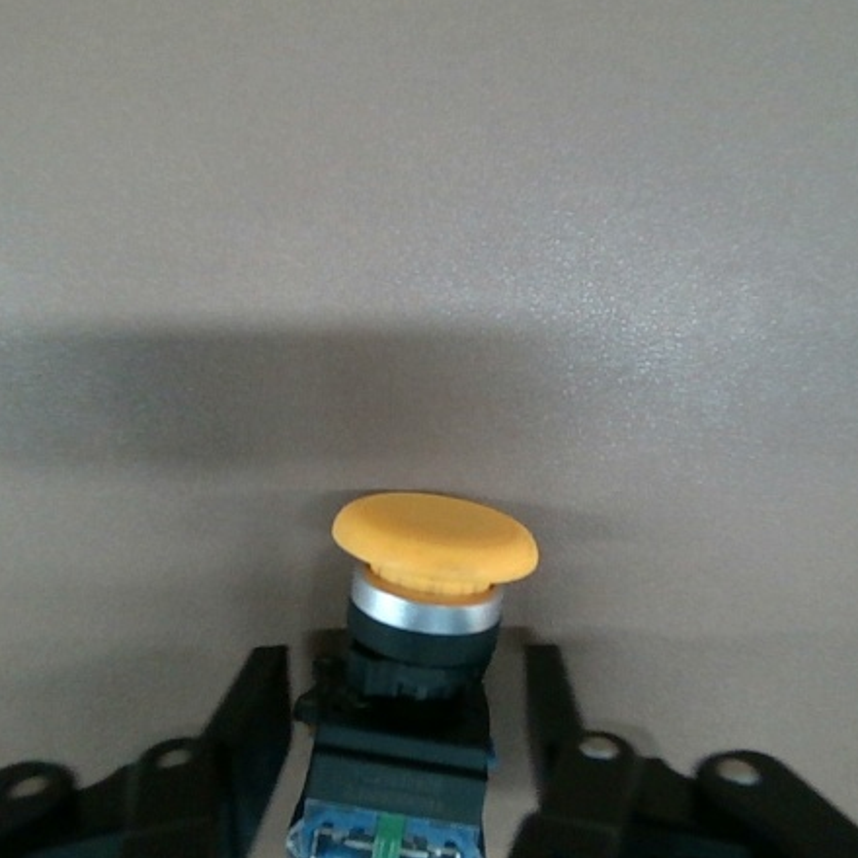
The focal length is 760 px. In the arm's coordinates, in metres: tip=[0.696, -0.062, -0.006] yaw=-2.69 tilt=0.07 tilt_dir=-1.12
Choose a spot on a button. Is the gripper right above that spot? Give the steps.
Button: pixel (433, 537)
Where the gripper would land: (405, 683)
Gap right in the picture ≈ 0.008 m
Gap up in the picture ≈ 0.036 m
Picture right, in the arm's axes = (cos(yaw), sin(yaw)) = (cos(-2.69), sin(-2.69)) = (-0.900, -0.436)
Picture up, in the arm's axes = (-sin(yaw), cos(yaw)) = (0.436, -0.900)
Move = gap right × picture right + gap up × picture up = 0.008 × (-0.900, -0.436) + 0.036 × (0.436, -0.900) = (0.008, -0.036) m
Target = tip + move = (0.696, -0.062) + (0.008, -0.036) = (0.704, -0.098) m
Distance to move = √(0.008² + (-0.036)²) = 0.037 m
Lined up (within 0.02 m)? 0.037 ≥ 0.02, so no
